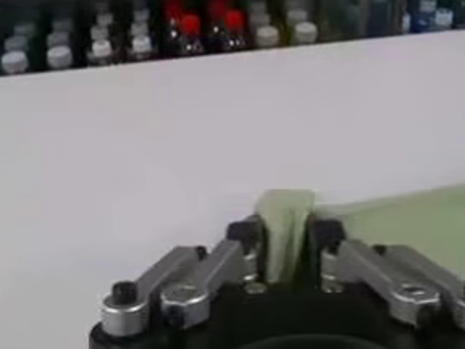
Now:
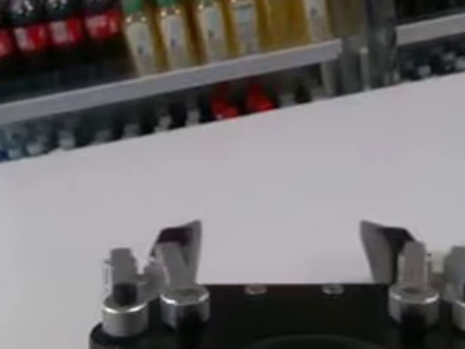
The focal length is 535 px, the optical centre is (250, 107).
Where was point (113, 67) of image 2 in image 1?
out of view
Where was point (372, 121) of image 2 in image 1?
[445, 102]
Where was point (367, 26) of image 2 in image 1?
out of view
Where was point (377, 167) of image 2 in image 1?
out of view
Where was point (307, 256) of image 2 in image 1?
out of view
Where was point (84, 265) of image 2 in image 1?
out of view
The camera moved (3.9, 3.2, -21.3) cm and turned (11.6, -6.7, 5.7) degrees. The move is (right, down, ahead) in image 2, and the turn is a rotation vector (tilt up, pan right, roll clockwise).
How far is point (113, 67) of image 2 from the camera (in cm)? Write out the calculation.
Same point in image 1: out of view, so can't triangulate
Estimated depth ~ 109.5 cm
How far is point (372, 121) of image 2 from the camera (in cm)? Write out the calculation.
Same point in image 1: (445, 102)
Lens distortion: small
Corrected for the turn = (445, 102) rotated by (-11.6, 6.7, -5.7) degrees = (527, 190)
Parallax in x = 527 - 372 = 155 px
Pixels from centre = 527 - 250 = 277 px
Depth = (focal length * move right - pixels from centre * move ahead) / parallax = (535 * 3.9 - 277 * (-21.3)) / 155 = (2086.5 - (-5900.1)) / 155 = 7986.6 / 155 = 51.5 cm
